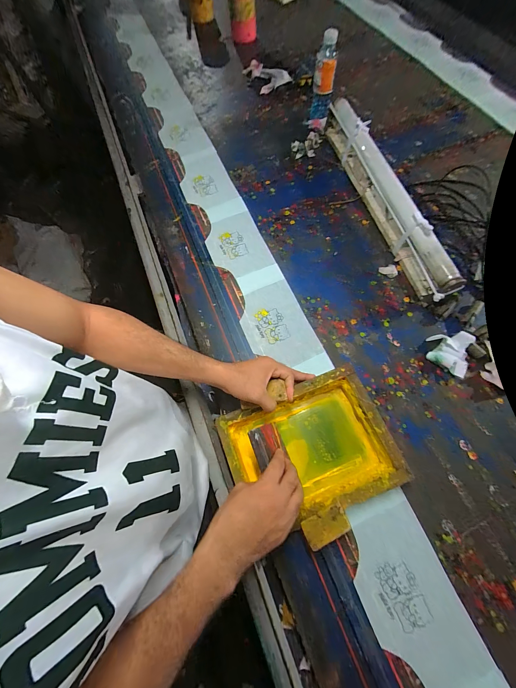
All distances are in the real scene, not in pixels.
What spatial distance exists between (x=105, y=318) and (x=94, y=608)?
0.322 meters

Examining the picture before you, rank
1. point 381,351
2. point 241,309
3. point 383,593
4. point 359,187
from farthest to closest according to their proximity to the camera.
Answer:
point 359,187 → point 241,309 → point 381,351 → point 383,593

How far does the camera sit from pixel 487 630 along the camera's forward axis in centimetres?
37.1

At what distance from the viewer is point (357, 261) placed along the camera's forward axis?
60.0cm

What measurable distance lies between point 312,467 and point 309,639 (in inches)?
9.56

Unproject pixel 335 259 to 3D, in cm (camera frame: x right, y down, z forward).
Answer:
(18.5, -20.2, 60.8)

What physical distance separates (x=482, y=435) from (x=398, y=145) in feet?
2.558

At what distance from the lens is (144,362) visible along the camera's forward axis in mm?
407

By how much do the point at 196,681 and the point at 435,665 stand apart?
56.31 inches

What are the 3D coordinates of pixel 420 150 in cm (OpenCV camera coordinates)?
(47.2, -56.4, 74.3)

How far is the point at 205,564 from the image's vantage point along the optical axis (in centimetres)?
28.4

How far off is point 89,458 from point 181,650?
22.2 centimetres

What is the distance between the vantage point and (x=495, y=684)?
0.346 m

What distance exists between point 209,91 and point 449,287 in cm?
106.3

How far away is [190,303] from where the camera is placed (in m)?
0.599

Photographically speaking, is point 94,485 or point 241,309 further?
point 241,309

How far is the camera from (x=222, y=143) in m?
0.815

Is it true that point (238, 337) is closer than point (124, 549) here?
No

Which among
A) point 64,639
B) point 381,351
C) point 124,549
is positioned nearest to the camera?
point 64,639

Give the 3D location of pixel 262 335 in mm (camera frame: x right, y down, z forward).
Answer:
(11, -18, 544)

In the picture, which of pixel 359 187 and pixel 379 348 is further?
pixel 359 187

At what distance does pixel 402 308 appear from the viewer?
0.555 meters

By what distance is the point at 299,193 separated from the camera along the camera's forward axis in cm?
69.6
